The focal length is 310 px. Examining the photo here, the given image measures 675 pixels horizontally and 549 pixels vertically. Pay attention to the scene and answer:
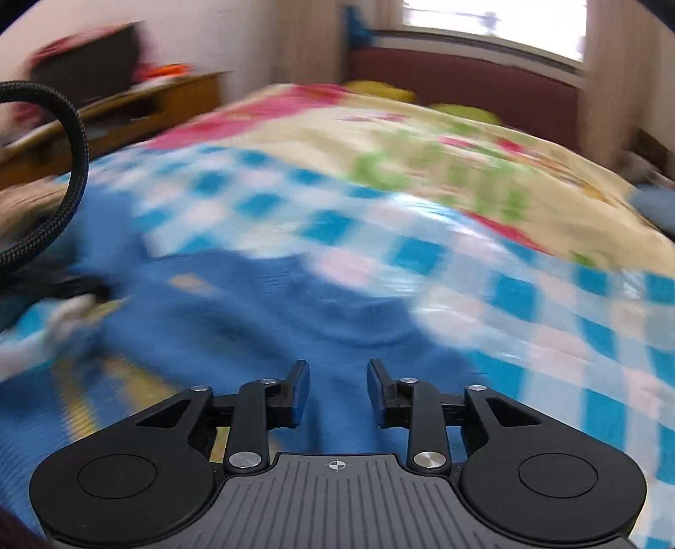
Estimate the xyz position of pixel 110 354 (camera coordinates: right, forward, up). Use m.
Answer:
(-0.199, 0.219, -0.054)

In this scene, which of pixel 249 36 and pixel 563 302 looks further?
pixel 249 36

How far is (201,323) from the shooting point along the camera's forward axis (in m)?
0.24

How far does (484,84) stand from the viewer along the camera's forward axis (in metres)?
1.40

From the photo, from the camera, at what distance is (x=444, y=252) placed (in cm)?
32.3

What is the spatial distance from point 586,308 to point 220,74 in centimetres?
165.0

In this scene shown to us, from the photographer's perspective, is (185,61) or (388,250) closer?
(388,250)

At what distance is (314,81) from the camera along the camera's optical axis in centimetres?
183.5

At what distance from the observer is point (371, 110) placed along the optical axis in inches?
34.56

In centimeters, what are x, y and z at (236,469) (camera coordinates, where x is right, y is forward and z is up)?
(-2.1, 5.4, -3.6)

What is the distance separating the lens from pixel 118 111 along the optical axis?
0.95 meters

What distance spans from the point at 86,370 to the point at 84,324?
5.5 cm

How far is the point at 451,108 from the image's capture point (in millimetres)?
1478

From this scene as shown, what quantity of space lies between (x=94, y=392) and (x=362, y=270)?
0.27m

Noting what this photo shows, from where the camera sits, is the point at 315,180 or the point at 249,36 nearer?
the point at 315,180

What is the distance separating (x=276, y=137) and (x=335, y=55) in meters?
1.72

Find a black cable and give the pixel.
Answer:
(79,169)

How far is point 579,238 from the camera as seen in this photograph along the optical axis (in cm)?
33.4
